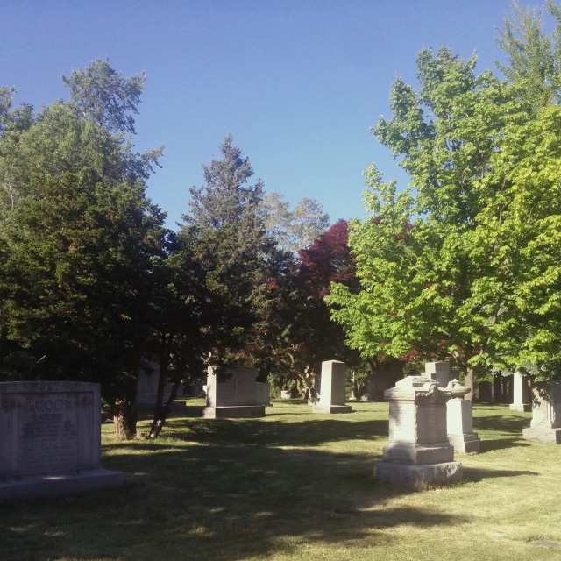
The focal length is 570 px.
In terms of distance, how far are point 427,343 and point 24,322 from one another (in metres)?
11.1

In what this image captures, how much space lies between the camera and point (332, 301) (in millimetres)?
19938

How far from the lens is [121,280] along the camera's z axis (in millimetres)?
14086

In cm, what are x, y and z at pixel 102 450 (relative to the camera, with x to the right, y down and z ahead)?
(-399, 384, 1289)

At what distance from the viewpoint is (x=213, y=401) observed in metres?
22.3

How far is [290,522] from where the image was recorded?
6910mm

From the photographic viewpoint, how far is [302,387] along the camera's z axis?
126 ft

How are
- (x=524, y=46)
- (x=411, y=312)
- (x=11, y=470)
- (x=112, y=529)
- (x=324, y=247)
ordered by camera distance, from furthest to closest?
(x=324, y=247) → (x=524, y=46) → (x=411, y=312) → (x=11, y=470) → (x=112, y=529)

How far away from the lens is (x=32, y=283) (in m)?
12.9

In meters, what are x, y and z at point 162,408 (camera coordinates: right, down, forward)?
(-3.22, 3.51, 15.66)

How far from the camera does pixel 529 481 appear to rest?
32.8ft

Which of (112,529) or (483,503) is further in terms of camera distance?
(483,503)

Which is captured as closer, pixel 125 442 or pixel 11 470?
pixel 11 470

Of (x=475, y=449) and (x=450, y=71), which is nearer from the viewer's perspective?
(x=475, y=449)

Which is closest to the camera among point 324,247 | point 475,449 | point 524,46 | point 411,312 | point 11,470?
point 11,470

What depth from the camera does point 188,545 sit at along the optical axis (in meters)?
5.86

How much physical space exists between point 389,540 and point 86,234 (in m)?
10.6

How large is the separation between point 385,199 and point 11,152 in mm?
24790

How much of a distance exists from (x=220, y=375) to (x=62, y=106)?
28.2m

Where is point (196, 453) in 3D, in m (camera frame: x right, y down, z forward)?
(-1.89, 3.90, 12.90)

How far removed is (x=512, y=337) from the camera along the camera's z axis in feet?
53.7

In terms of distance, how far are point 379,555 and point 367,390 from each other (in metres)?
32.6

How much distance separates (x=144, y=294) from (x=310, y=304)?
19.2 meters
